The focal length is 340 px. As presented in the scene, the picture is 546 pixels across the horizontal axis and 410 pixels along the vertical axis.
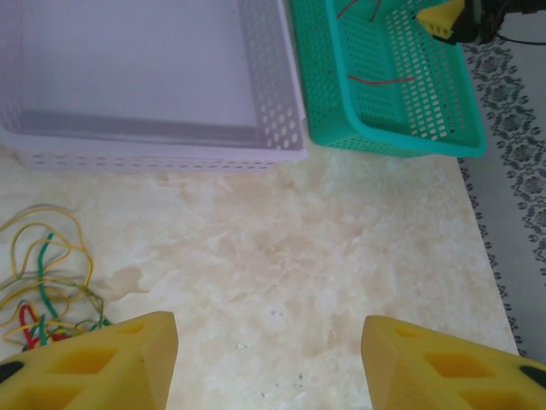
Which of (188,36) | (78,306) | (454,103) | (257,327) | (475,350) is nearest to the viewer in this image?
(475,350)

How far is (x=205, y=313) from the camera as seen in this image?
0.326 metres

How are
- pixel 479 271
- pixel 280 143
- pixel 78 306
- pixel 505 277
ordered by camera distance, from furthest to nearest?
pixel 505 277 → pixel 479 271 → pixel 280 143 → pixel 78 306

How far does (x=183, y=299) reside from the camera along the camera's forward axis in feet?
1.047

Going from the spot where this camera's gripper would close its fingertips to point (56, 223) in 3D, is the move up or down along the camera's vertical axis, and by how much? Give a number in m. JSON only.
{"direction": "up", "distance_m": 0.021}

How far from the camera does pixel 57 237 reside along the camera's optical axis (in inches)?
11.13

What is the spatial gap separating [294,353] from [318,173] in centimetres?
22.0

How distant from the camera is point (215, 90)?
39.4cm

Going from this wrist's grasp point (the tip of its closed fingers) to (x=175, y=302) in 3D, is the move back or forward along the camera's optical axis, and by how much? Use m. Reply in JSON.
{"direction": "forward", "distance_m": 0.221}

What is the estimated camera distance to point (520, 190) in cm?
60.0

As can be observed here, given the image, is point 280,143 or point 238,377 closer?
point 238,377

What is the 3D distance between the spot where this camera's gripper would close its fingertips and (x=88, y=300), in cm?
24.6

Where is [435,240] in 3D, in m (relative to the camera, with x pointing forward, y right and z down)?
(0.525, 0.264, 0.051)

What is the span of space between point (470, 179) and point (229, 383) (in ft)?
2.011

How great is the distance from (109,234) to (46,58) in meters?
0.177

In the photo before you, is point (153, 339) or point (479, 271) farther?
point (479, 271)

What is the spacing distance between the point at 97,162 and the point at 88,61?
0.397 feet

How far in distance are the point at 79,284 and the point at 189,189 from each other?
134 mm

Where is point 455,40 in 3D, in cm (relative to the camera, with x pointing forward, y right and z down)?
(41.2, 23.3, -20.8)

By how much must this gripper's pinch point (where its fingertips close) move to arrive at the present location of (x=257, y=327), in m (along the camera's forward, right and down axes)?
(0.253, -0.011, 0.089)

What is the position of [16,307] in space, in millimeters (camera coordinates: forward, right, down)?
(258, -195, 77)

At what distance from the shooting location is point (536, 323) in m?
0.595

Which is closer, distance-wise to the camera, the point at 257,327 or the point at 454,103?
the point at 257,327

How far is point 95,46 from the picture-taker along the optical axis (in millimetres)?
338

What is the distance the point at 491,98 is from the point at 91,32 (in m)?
0.672

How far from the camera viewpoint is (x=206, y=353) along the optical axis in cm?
31.6

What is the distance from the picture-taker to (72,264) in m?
0.283
